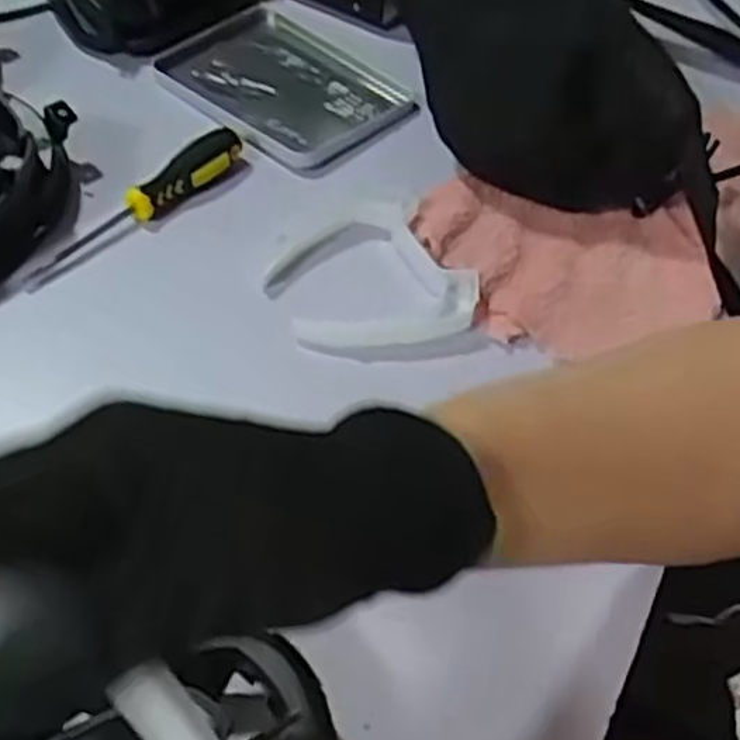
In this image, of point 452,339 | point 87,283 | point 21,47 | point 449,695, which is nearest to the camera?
point 449,695

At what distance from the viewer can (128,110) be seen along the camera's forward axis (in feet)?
2.002

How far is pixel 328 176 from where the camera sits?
1.854ft

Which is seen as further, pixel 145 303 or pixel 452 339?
pixel 145 303

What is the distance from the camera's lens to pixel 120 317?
1.815ft

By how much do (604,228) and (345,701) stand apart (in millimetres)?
309

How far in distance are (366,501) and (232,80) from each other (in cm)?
43.9

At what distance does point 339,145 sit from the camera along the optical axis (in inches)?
22.95

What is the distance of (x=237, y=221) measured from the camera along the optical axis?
0.548m

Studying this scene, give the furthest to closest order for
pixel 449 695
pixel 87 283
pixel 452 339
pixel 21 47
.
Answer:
pixel 21 47 > pixel 87 283 > pixel 452 339 > pixel 449 695

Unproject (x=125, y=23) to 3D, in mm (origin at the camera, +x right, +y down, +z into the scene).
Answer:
(-164, -232, 619)

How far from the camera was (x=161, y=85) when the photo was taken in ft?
2.035

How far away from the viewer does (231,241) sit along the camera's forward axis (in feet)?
1.799

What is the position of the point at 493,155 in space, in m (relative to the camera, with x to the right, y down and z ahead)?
(0.075, -0.131, 0.570)

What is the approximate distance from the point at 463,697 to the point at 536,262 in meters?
0.248

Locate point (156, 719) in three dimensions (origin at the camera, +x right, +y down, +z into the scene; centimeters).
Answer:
(-5.1, 8.4, 22.1)

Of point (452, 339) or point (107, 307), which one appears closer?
point (452, 339)

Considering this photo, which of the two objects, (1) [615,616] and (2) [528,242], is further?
(2) [528,242]

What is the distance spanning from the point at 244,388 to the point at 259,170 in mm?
134

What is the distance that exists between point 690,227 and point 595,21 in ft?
0.458

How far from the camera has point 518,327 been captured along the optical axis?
485mm

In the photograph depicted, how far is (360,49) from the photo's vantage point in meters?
0.660

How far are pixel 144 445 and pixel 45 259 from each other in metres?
0.288
